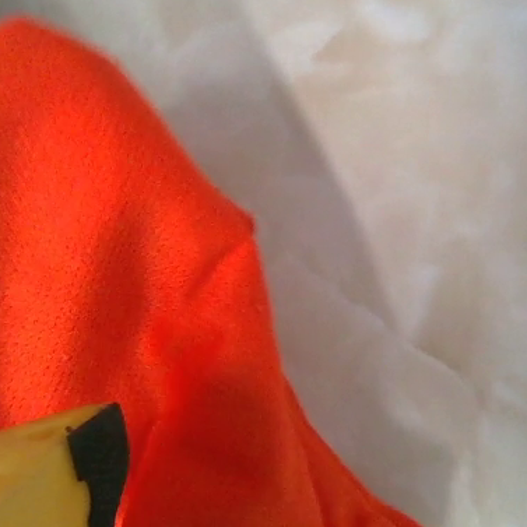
Q: Q: how far are the fingertips from the orange cloth at <74, 269>?
A) 0.070 m B) 0.030 m C) 0.046 m
A: A) 0.070 m
